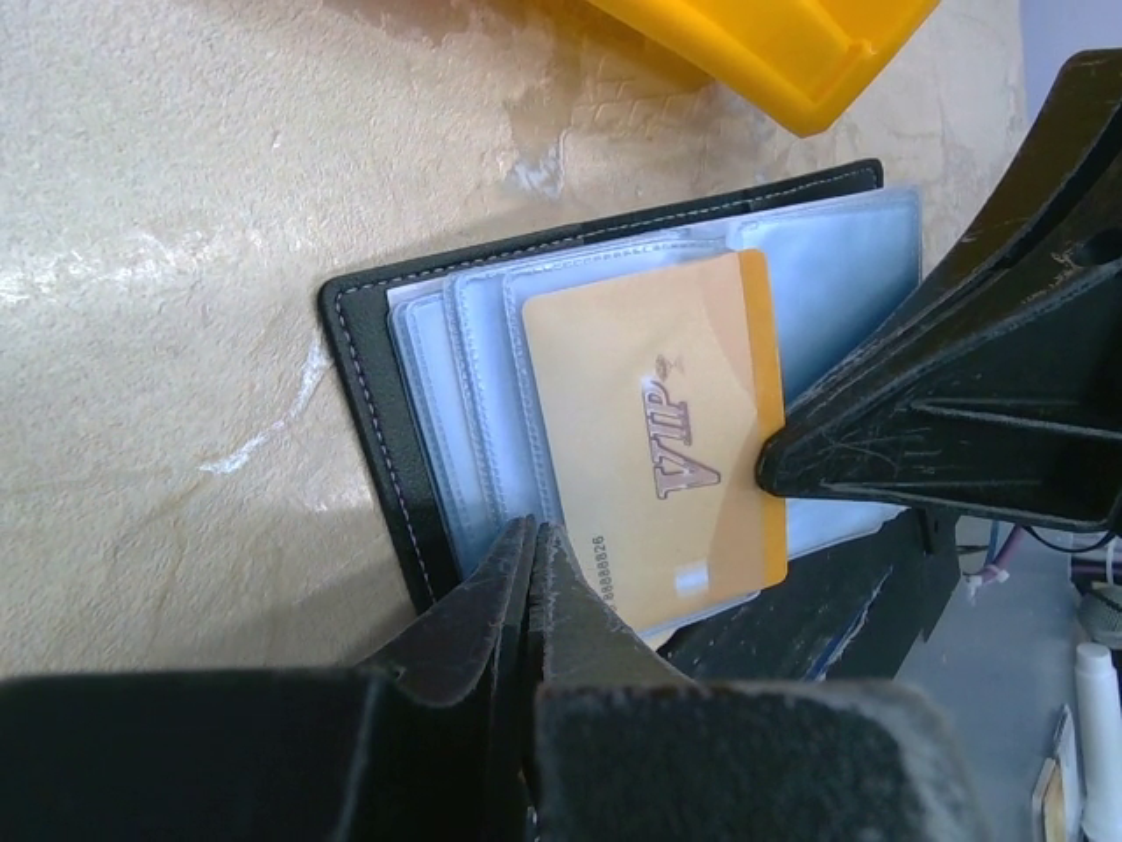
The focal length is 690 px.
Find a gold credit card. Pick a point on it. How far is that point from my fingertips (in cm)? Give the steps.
Where the fingertips would meet: pixel (534, 540), depth ≈ 14.8 cm
Gold credit card: pixel (656, 363), depth ≈ 14.7 cm
Ahead = object depth - fingertip depth = 14.7 - 14.8 = -0.1 cm
Right of the fingertips ≈ 2.6 cm
Down from the fingertips ≈ -3.8 cm
Straight-line distance = √(ahead² + right² + down²) = √((-0.1)² + 2.6² + (-3.8)²) = 4.6 cm
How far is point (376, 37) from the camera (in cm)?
13.8
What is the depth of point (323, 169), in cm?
13.0
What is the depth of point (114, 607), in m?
0.107
